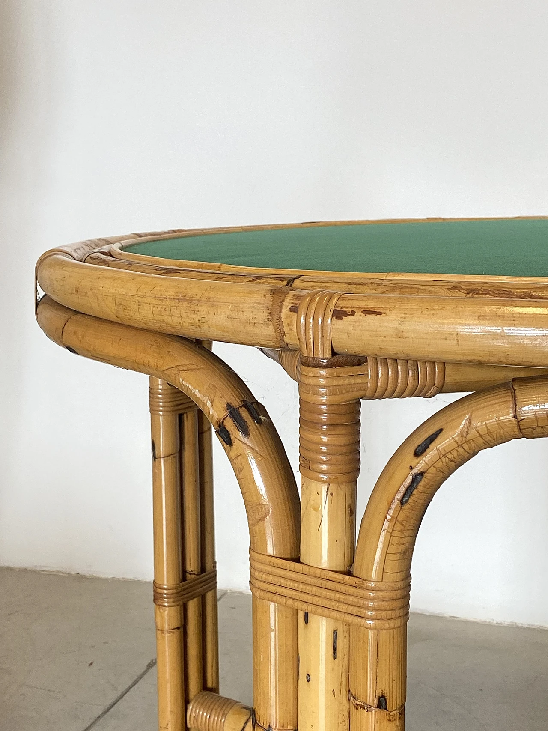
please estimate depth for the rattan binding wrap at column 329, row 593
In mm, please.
The camera is 908 mm from the rattan binding wrap at column 329, row 593.

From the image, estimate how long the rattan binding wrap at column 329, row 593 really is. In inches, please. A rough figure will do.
4 in end to end.

